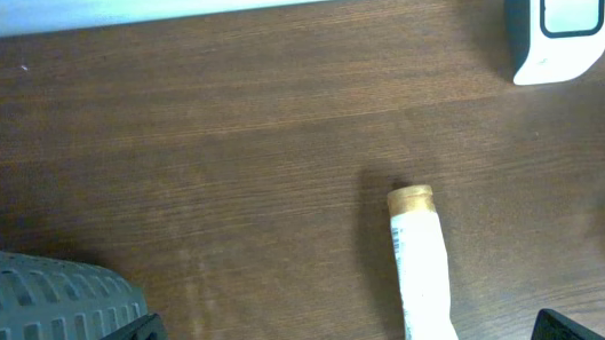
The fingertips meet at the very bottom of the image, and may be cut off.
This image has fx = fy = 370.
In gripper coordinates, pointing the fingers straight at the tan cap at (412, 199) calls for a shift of 6.1cm to the right and 9.4cm down.
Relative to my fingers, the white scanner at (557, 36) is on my right.
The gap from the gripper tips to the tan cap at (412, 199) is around 29.5cm.
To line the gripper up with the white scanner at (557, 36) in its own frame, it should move 21.7cm to the right and 5.8cm up.
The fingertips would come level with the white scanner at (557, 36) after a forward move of 35.9cm.
